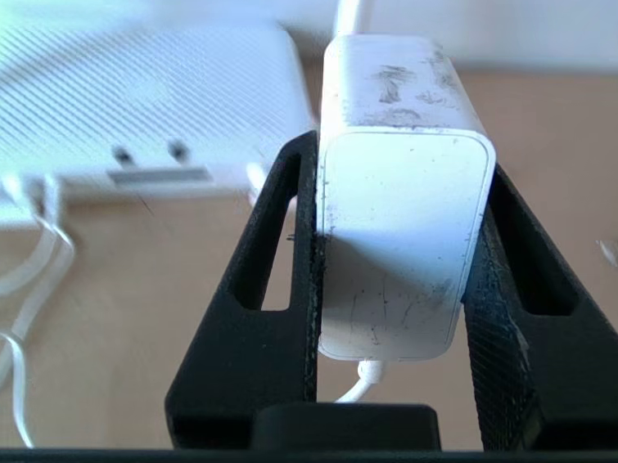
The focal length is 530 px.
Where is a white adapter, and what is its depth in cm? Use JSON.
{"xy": [405, 173], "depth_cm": 9.1}
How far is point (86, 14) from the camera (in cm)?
34.2
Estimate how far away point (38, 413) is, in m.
0.26
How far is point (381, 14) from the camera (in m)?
0.41
